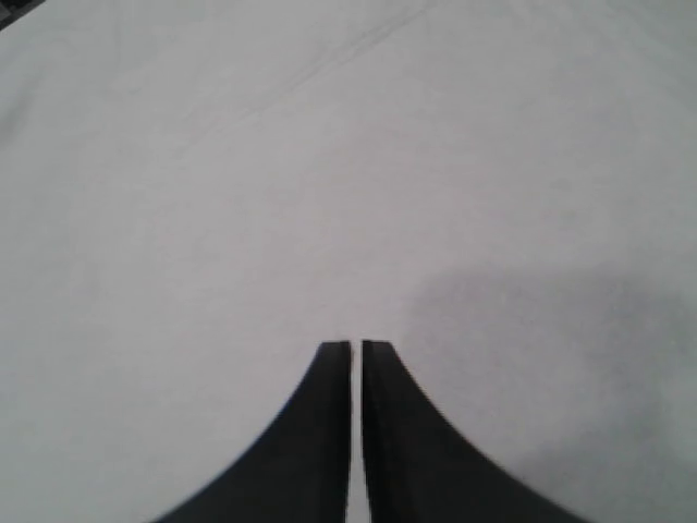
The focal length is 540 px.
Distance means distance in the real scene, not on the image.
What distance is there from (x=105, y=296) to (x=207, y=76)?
139 mm

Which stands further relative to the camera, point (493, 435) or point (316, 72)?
point (316, 72)

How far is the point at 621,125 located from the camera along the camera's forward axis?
194mm

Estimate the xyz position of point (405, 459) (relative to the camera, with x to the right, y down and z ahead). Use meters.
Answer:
(0.008, 0.030, 0.073)

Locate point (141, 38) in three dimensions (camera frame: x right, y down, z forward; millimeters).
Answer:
(-141, -135, 367)

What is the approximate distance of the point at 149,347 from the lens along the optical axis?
9.05 inches

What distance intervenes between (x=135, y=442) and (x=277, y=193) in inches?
4.59

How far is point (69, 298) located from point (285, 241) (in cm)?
12.0

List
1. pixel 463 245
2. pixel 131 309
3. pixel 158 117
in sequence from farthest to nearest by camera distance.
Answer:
pixel 158 117, pixel 131 309, pixel 463 245

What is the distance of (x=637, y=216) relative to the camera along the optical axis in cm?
17.6

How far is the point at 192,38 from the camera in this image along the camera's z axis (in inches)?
13.43

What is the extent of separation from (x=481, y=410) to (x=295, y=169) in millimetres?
135

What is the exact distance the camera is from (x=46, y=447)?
22.5 centimetres

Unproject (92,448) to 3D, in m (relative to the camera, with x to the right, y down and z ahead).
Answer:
(-0.102, 0.083, 0.216)

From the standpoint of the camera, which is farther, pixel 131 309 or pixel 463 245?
pixel 131 309

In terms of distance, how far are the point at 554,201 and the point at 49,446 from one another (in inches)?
8.76

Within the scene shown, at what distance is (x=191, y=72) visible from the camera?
0.323 metres

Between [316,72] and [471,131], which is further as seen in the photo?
[316,72]

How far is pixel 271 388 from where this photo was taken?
0.647 ft

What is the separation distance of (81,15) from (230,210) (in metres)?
0.281

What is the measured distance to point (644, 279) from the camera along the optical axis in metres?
0.166

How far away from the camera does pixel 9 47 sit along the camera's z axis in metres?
0.450

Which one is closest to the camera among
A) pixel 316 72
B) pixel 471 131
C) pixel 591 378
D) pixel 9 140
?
pixel 591 378
